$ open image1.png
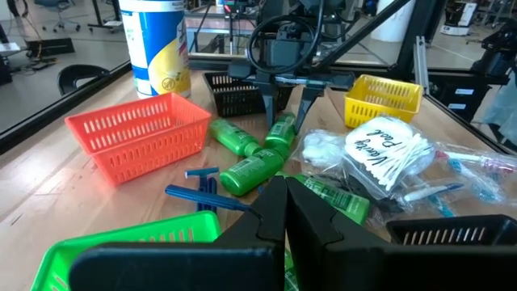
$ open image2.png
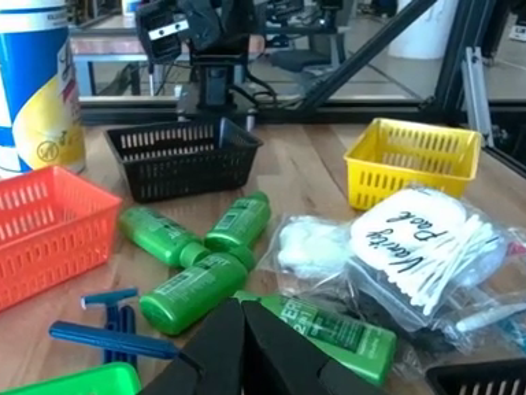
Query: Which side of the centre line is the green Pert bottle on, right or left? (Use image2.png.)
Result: left
